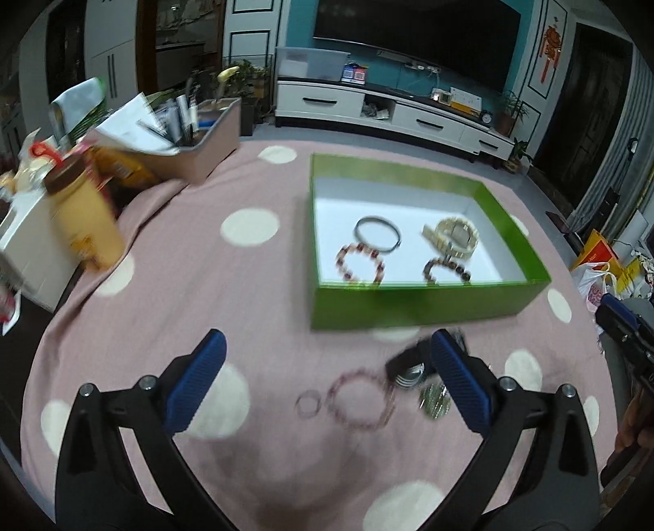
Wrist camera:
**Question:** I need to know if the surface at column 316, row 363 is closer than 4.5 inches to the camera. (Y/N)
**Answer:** N

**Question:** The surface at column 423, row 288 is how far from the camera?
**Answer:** 6.9 inches

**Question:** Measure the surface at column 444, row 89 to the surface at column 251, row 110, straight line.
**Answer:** 61.9 inches

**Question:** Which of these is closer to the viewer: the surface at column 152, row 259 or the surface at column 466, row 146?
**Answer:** the surface at column 152, row 259

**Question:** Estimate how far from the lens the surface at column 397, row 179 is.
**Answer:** 13.1 inches

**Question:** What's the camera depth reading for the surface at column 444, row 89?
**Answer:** 62.9 inches

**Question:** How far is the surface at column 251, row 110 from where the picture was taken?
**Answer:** 54.3 inches

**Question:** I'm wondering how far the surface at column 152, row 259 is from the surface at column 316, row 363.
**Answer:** 8.6 inches

